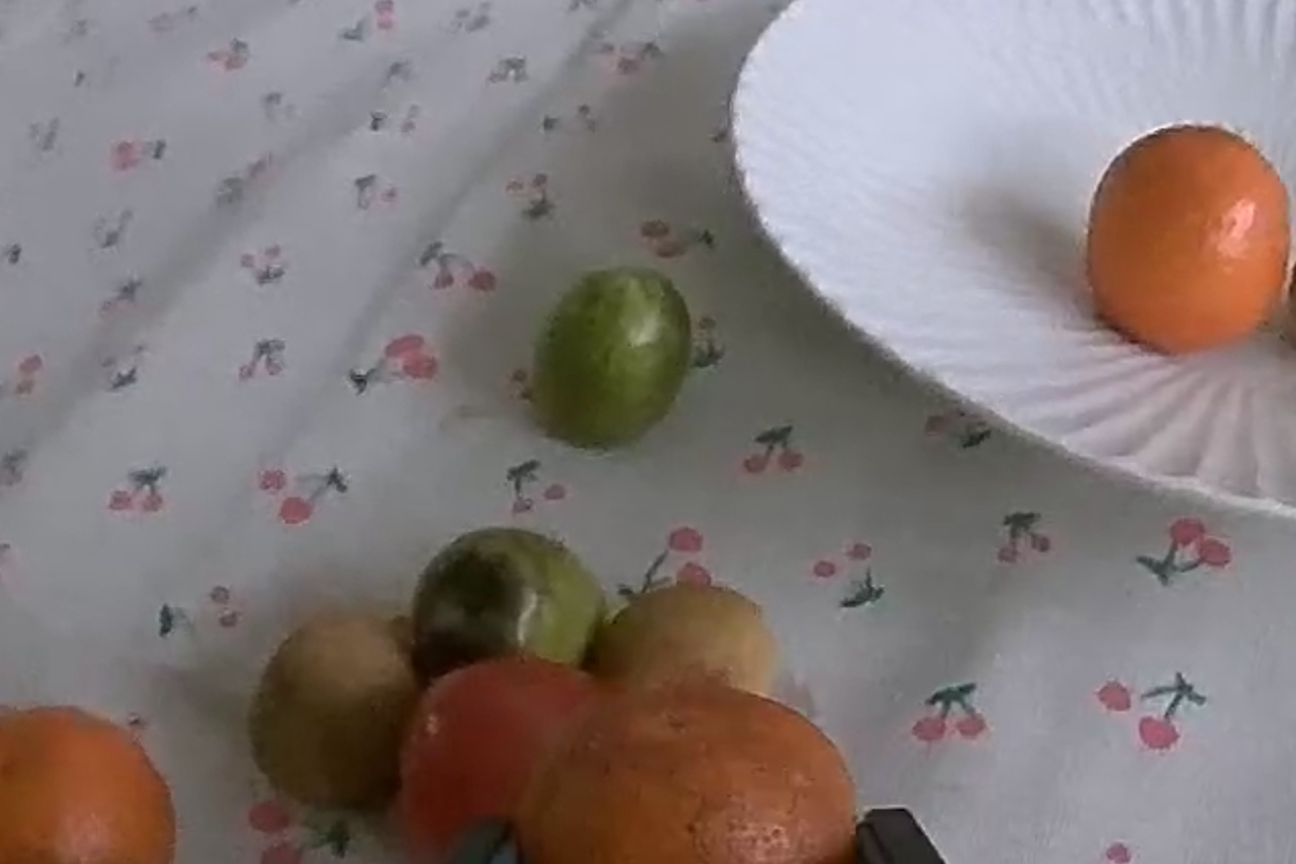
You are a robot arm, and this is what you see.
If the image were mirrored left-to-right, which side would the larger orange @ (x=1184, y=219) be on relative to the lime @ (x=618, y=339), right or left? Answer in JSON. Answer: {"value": "left"}
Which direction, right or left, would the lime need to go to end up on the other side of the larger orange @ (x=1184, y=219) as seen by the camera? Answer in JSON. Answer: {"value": "right"}
